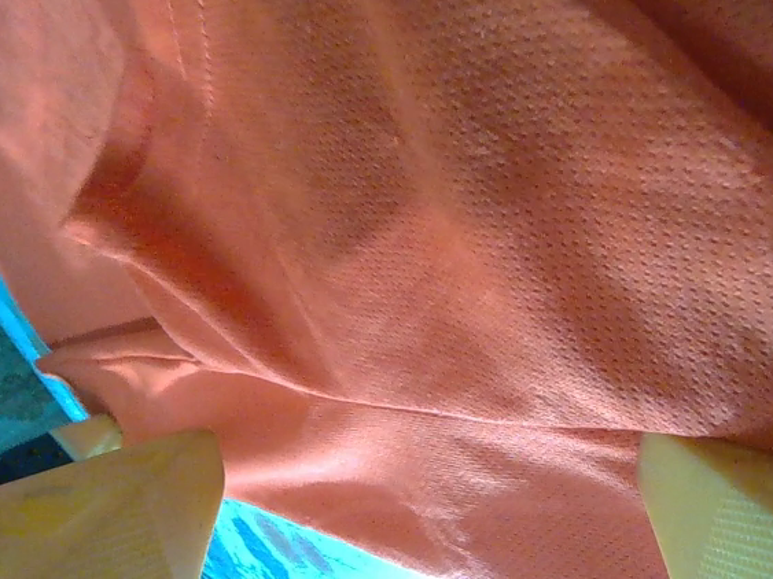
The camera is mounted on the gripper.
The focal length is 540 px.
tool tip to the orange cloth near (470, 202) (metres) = 0.04
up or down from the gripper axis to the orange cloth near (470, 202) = up
